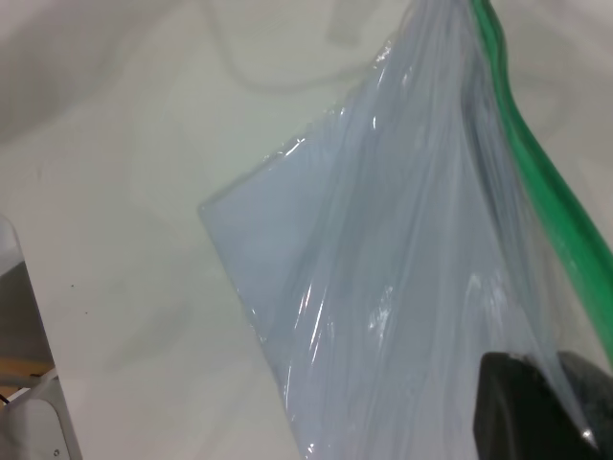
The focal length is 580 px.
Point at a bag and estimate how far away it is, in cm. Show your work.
Position in the image: (383, 287)
Opposite edges: (255, 329), (573, 196)
Size in the image = √((573 - 255)² + (329 - 196)²) = 345 px
Real size ≈ 19.9 cm
Depth = focal length · real size / size in the image = 580 · 19.9 / 345 = 33.5 cm
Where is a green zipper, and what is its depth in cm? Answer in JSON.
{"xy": [546, 201], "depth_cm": 31.3}
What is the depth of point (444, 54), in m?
0.36
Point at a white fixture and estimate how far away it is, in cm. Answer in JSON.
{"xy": [29, 422], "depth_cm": 72.5}
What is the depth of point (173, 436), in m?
0.37
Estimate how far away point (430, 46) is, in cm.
36.9
